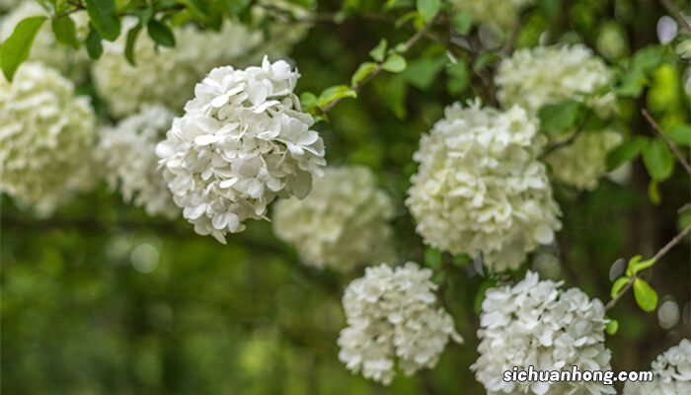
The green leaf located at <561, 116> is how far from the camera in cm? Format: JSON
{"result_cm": 103.9}
